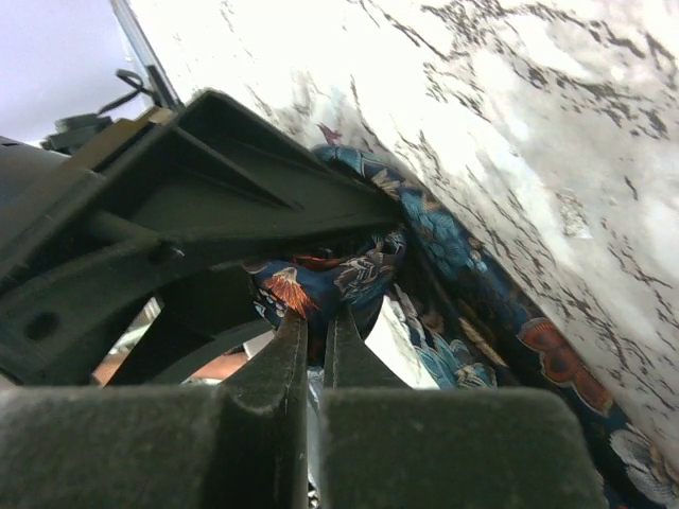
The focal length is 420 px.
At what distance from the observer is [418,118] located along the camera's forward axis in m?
0.127

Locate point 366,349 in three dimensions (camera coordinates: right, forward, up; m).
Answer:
(0.006, 0.099, -0.022)

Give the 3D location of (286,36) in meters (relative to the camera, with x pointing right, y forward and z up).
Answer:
(-0.024, 0.181, 0.096)

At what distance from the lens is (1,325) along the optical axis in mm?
89

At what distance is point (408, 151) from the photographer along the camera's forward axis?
138 mm

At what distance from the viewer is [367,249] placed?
0.146m

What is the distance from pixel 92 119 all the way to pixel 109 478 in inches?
21.84

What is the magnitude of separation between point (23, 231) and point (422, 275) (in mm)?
119

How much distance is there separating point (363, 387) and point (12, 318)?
0.258ft

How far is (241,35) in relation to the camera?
0.226m

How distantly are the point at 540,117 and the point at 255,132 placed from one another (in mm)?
96

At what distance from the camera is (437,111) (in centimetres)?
11.9

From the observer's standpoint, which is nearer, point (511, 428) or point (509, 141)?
point (511, 428)

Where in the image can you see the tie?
(340, 278)

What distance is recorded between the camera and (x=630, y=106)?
75 millimetres

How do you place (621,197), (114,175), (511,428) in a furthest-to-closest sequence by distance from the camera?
(114,175), (621,197), (511,428)

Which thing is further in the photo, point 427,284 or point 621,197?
point 427,284

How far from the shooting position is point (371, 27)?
0.424 feet
